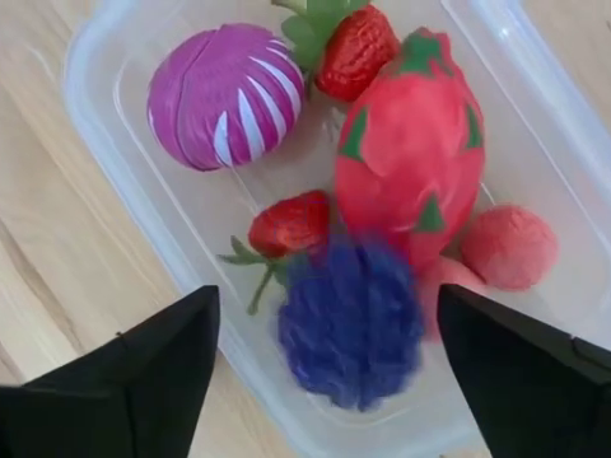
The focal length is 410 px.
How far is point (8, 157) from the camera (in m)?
0.21
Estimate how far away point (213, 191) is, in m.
0.18
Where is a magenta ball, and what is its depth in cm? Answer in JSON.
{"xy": [225, 99], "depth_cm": 12.6}
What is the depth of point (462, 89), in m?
0.12
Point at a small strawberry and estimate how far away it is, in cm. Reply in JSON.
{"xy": [339, 32], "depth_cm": 13.3}
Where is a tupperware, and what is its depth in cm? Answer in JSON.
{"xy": [610, 297], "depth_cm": 15.3}
